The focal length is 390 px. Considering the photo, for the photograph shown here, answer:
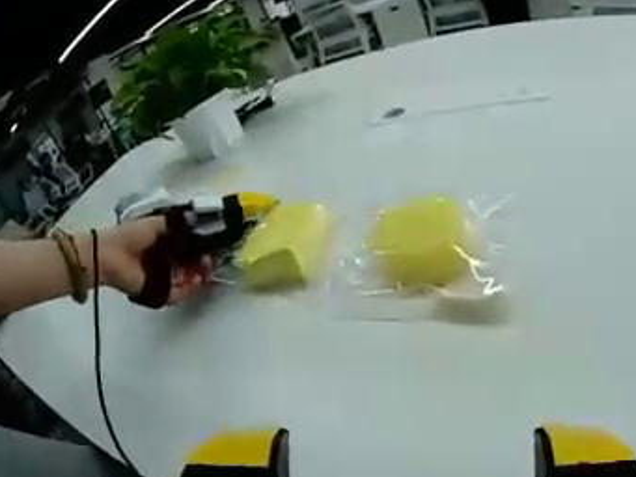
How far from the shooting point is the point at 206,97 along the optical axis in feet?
2.650

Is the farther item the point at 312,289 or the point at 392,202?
the point at 392,202

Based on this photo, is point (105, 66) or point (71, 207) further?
point (105, 66)

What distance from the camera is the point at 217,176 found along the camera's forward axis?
77.1 centimetres

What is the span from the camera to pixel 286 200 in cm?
53.9

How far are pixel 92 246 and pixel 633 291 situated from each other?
1.484 ft

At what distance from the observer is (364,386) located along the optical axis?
26.0cm

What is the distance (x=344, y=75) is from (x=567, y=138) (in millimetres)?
739

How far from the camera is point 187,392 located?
0.338m

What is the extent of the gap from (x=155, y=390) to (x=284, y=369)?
0.529 ft

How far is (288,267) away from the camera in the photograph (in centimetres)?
37.5

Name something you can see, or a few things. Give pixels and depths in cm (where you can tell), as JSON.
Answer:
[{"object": "yellow block", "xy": [288, 245], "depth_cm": 37.0}, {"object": "potted plant", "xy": [193, 73], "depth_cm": 74.5}, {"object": "flat paper strip", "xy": [454, 105], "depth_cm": 56.0}, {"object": "cable", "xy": [97, 369]}]

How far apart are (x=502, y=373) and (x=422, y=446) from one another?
6.9cm

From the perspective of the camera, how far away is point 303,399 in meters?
0.276

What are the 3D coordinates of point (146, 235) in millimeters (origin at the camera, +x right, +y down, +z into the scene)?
(-176, -5, 374)

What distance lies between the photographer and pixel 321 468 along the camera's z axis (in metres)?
0.225

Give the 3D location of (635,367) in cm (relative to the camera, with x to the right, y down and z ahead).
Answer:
(18.4, 7.8, 16.8)

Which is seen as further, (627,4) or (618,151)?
(627,4)
